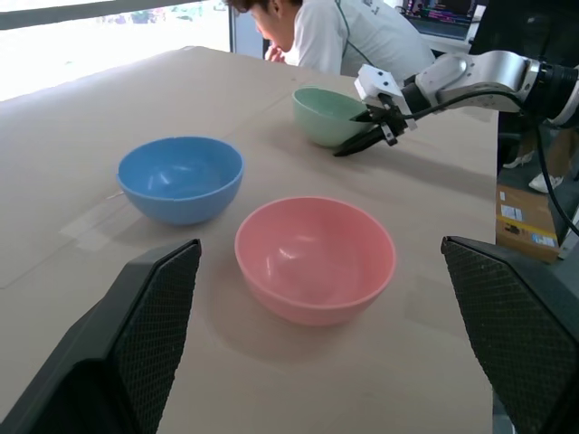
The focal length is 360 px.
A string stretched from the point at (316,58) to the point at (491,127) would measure 0.502 m.
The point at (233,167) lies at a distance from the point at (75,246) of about 0.180 m.
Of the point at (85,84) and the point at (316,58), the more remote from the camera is the point at (316,58).
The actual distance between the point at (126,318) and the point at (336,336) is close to 0.244 m.
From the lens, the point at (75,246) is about 0.349 m away.
